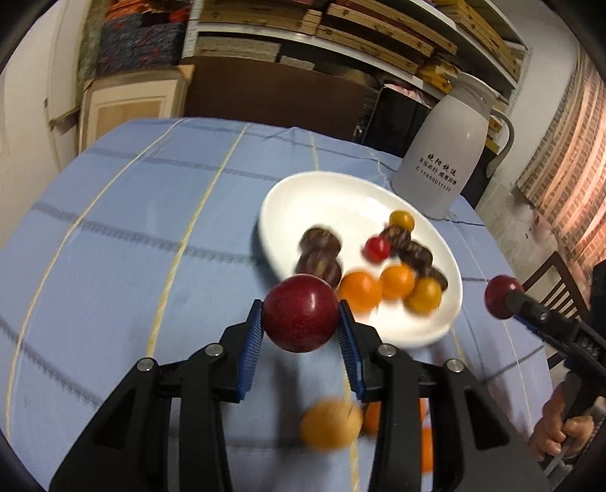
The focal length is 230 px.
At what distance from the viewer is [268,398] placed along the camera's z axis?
0.144 metres

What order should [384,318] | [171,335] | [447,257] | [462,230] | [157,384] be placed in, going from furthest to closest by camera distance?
[462,230], [447,257], [384,318], [171,335], [157,384]

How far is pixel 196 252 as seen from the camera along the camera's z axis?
0.216 meters

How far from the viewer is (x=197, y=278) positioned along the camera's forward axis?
7.75 inches

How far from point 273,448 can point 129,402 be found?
12.0 cm

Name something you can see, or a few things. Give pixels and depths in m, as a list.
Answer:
- white jug (443, 151): 0.327 m
- dark red plum (300, 313): 0.098 m
- blue-clothed counter (125, 242): 0.195 m
- yellow fruit (330, 424): 0.115 m

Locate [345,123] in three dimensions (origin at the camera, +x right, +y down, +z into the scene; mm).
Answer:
(226, -621, 1015)

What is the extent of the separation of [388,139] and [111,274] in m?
1.232

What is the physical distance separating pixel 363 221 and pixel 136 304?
0.959ft

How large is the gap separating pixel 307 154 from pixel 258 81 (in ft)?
2.342

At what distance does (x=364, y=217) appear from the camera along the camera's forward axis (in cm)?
32.5

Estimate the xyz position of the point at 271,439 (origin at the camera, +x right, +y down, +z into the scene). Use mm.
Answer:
(-20, 134, 122)

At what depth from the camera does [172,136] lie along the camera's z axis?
0.374 metres

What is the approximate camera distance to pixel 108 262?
0.571 feet

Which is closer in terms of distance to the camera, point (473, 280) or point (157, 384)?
point (157, 384)

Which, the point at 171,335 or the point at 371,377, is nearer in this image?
the point at 371,377

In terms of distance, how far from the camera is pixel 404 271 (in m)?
0.212

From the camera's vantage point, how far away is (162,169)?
11.56 inches
